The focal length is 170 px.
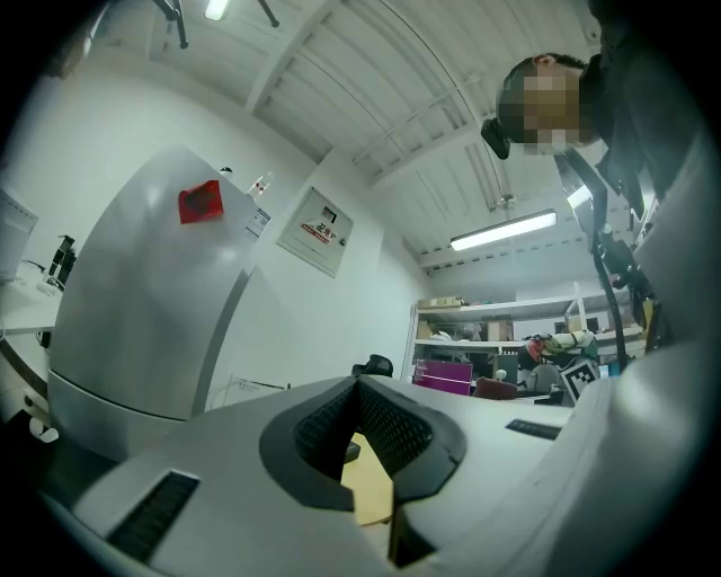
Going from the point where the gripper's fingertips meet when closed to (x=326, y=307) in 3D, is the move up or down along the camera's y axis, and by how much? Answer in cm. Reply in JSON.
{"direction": "down", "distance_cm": 7.6}

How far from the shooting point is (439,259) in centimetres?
260.3

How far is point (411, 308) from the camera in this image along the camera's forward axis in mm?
2421

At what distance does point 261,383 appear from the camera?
786mm

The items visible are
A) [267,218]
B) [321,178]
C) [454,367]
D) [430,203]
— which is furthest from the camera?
[430,203]

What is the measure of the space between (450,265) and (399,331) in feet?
5.593

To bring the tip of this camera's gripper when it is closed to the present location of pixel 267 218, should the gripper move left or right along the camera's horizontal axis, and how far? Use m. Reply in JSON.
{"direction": "left", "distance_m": 0.391}

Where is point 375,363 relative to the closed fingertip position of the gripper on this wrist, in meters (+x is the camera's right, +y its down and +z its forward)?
(0.131, 0.587, 1.266)

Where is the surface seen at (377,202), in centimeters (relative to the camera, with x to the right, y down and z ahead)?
(20.6, -96.1, 176.9)

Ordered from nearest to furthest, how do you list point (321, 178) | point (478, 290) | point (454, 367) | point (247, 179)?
point (247, 179) → point (321, 178) → point (454, 367) → point (478, 290)

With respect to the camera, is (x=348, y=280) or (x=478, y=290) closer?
(x=348, y=280)

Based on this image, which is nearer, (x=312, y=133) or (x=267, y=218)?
(x=267, y=218)

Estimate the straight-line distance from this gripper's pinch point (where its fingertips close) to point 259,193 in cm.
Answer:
81.4

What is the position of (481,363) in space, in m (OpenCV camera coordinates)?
(1.715, 1.056, 1.976)

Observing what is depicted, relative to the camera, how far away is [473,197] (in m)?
1.616

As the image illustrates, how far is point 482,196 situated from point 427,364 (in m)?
1.998

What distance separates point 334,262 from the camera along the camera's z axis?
4.095ft

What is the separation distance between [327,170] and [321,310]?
1194mm

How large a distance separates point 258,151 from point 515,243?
10.279 ft

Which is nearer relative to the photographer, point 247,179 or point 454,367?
point 247,179

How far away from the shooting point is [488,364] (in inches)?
74.38

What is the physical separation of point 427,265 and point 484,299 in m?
1.297

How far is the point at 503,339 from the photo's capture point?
64.83 inches

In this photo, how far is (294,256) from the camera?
3.391 ft

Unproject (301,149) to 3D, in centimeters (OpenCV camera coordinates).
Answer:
(-58.9, -141.6, 139.5)

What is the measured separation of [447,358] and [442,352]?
5.43 inches

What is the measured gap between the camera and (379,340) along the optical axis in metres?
1.819
